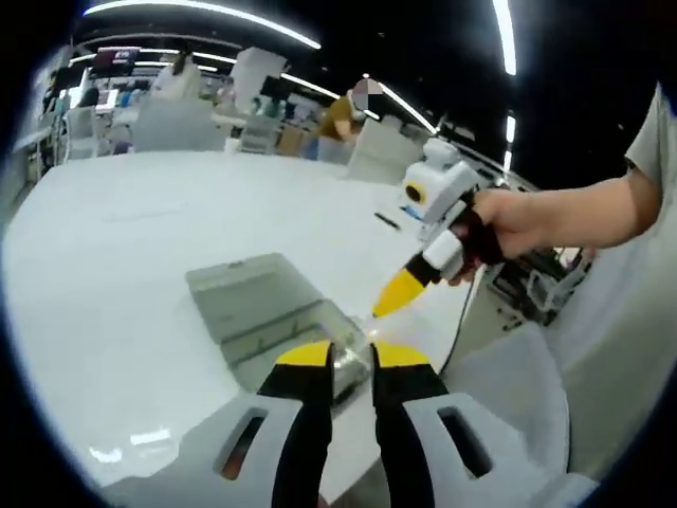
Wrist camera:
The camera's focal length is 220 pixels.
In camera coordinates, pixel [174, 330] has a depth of 20.2 cm.
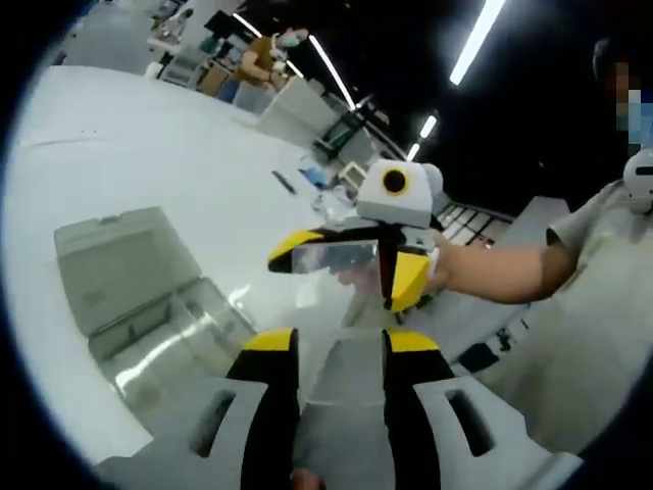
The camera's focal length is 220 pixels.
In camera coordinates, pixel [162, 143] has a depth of 34.7 cm.
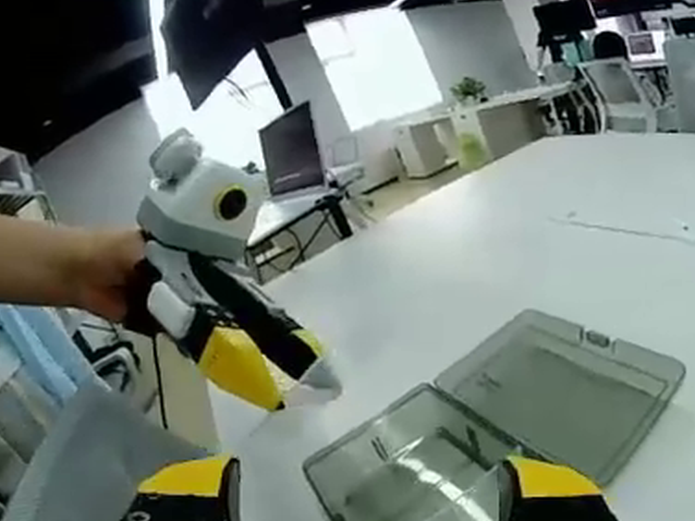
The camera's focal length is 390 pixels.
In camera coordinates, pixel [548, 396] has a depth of 25.0 cm.
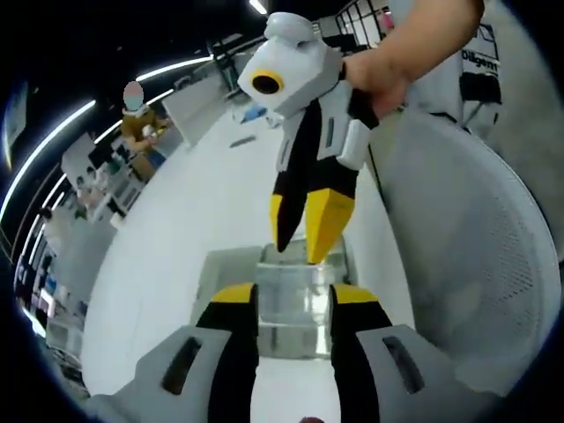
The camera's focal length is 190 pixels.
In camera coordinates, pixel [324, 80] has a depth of 11.4 cm.
